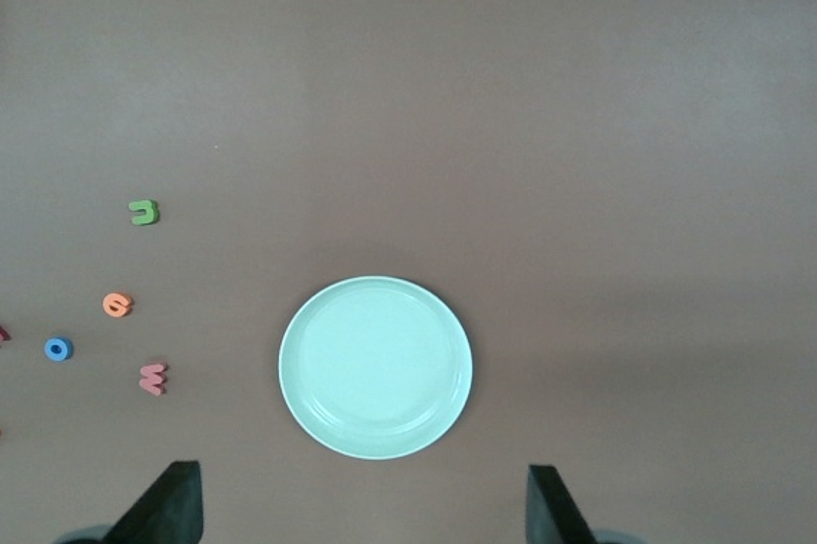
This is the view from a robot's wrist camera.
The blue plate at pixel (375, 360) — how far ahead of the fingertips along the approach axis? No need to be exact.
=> 0.41 m
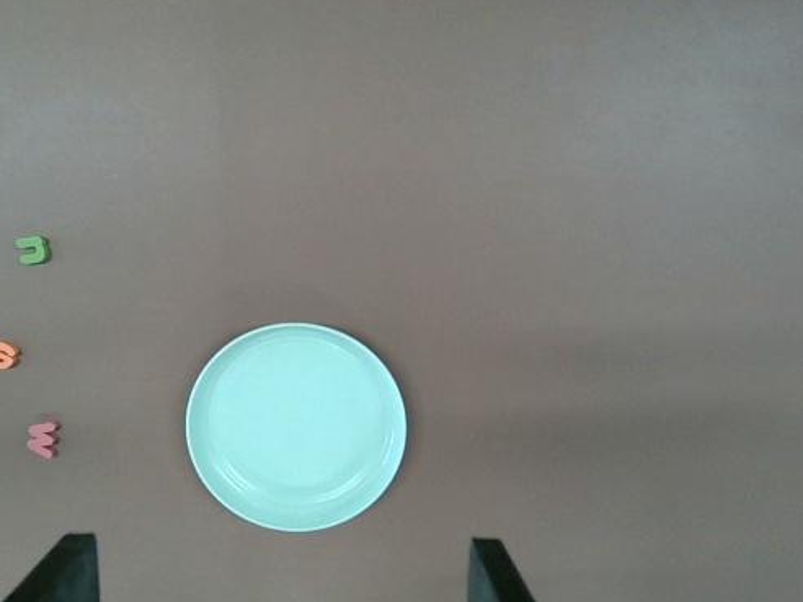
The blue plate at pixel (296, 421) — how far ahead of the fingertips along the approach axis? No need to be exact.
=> 0.42 m
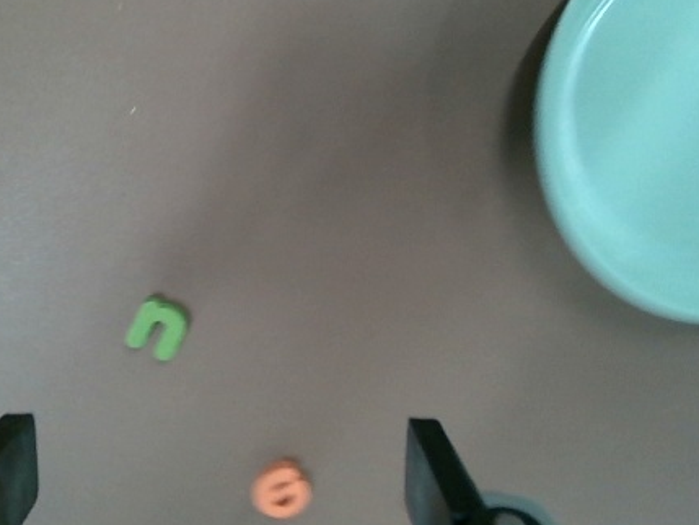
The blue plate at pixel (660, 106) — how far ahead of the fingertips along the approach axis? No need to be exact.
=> 0.14 m
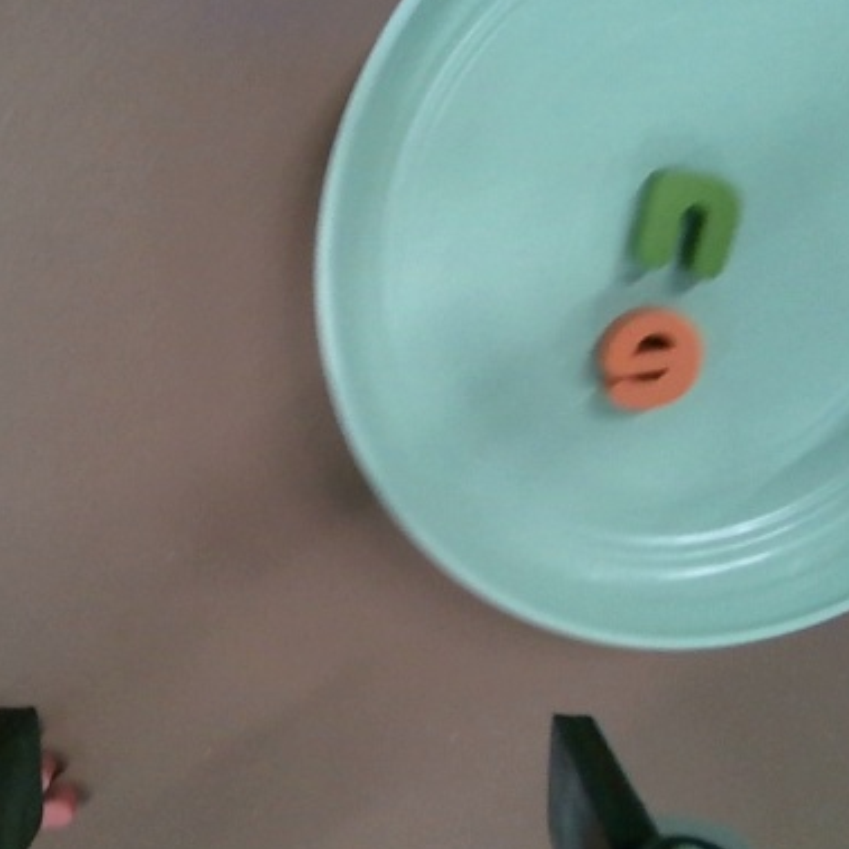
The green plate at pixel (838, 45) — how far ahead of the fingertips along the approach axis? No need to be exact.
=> 0.05 m
